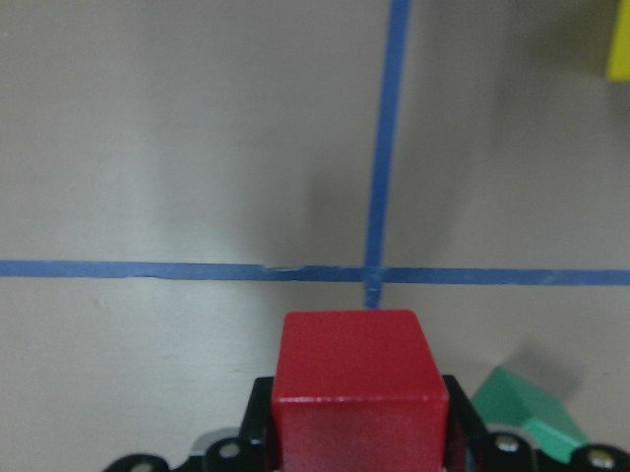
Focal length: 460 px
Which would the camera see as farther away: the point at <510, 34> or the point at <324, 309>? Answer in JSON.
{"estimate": "point at <324, 309>"}
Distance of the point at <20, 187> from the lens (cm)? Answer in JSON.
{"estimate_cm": 24.3}
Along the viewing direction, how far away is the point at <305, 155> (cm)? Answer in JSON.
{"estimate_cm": 24.1}
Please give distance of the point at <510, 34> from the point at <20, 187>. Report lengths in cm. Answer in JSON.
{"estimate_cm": 26.5}
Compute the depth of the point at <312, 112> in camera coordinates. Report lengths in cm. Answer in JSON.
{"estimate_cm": 23.4}
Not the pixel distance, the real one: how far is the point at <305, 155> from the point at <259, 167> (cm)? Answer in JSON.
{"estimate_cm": 2.5}
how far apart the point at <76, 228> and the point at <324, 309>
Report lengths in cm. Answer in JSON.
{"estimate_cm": 14.5}
